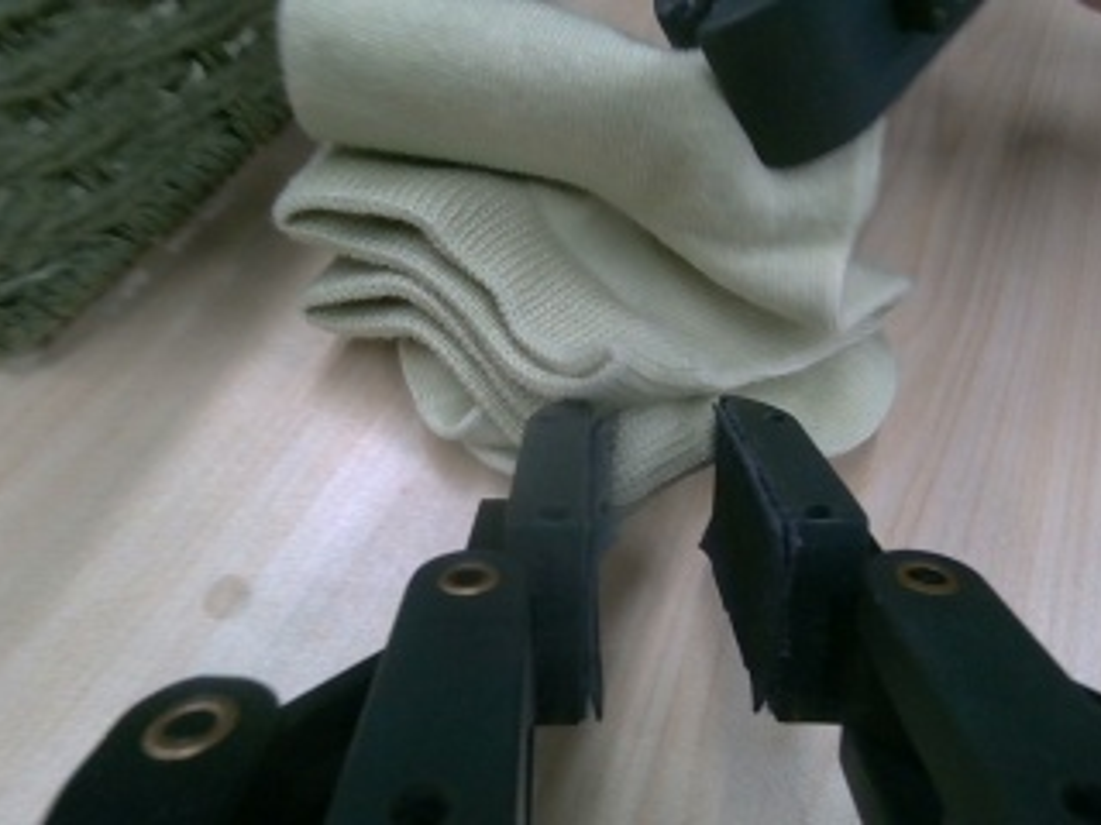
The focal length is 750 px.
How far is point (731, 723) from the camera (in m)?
0.109
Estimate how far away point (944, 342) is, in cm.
15.4
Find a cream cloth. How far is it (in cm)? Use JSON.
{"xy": [583, 256], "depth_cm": 9.6}
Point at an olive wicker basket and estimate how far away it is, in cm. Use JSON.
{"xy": [60, 118], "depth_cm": 10.6}
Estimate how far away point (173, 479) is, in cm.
11.4
